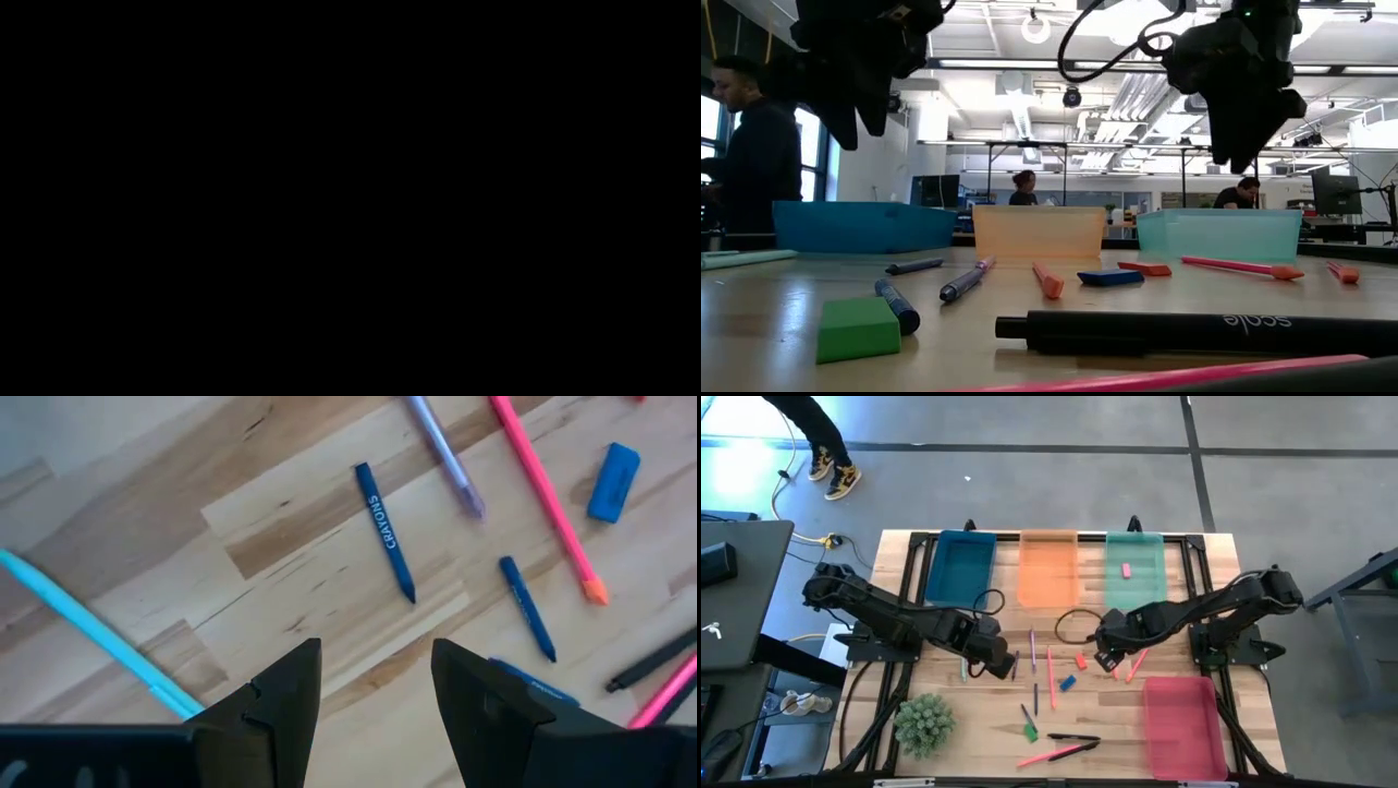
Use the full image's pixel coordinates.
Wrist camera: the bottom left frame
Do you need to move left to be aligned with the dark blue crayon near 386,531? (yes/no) no
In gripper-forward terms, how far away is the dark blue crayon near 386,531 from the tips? 4.4 inches
